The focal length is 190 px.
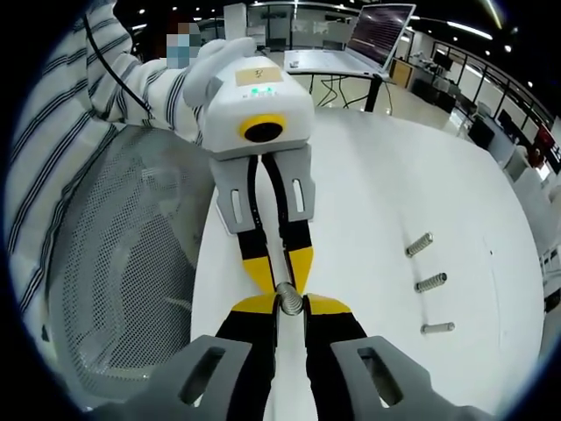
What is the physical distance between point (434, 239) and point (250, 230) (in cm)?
30.3

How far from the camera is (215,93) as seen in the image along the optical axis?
8.4 cm

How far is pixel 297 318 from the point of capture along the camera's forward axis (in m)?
0.194

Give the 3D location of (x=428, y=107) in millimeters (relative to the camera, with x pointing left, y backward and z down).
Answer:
(-2984, -2613, -2278)

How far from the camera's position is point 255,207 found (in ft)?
0.486

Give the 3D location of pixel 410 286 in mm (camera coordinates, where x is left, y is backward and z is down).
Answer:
(-174, -208, 102)

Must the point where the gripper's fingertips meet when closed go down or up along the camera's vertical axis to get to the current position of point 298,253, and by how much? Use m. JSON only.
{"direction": "up", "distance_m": 0.031}

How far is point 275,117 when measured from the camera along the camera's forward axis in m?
0.087

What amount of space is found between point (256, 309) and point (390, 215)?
10.50 inches

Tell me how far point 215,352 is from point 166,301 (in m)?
0.207

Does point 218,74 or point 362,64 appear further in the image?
point 362,64

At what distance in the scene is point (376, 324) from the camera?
0.185 meters

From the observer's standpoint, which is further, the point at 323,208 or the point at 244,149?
the point at 323,208

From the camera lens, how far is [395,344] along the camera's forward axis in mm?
166

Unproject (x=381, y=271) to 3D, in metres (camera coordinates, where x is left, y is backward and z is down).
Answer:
(-0.128, -0.223, 0.078)

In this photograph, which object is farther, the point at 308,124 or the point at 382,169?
the point at 382,169

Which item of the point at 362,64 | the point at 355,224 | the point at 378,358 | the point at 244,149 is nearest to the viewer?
the point at 378,358

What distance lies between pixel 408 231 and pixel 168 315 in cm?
37.8

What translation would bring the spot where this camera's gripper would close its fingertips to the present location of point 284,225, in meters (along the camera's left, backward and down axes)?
(0.007, -0.023, -0.053)

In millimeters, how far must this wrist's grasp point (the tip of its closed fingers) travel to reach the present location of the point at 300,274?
26

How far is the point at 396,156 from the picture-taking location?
36.1cm

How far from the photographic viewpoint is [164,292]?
0.194 metres

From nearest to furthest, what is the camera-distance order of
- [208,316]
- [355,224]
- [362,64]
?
[208,316] < [355,224] < [362,64]

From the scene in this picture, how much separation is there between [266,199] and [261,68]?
21.8 cm

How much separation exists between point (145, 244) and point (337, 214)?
0.279 meters

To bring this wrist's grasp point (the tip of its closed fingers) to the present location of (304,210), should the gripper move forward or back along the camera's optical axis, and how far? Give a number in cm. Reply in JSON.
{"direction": "forward", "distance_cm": 2.2}

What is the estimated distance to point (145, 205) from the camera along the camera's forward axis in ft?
0.674
